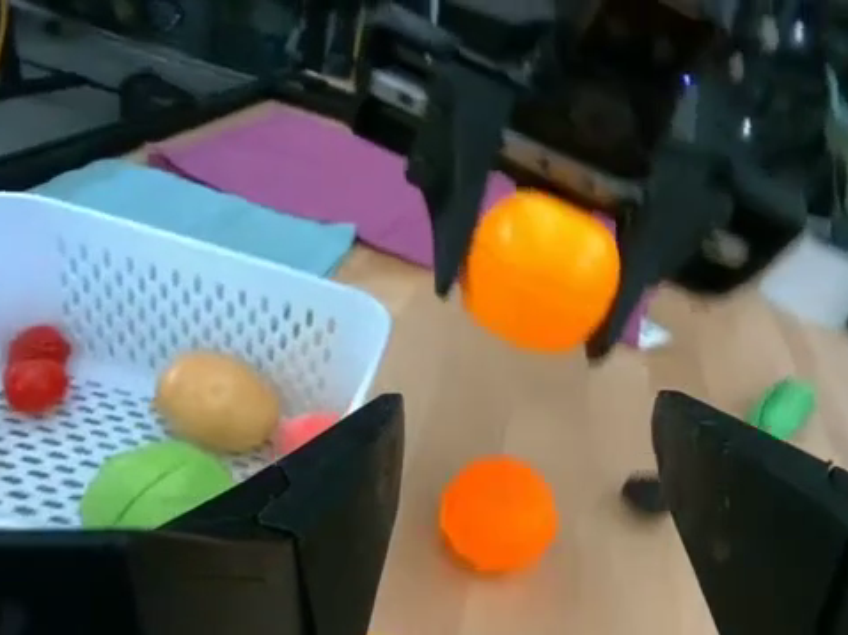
### Width of the orange at x=497, y=506 please. Round it.
About 0.05 meters, judging by the image.

### Estimate the camera's range to the green ball at x=162, y=478. Round it.
I'd say 0.21 meters.

### Tell me how far into the scene the orange at x=497, y=506 sits, measured from the camera. Round it.
It's about 0.25 meters away.

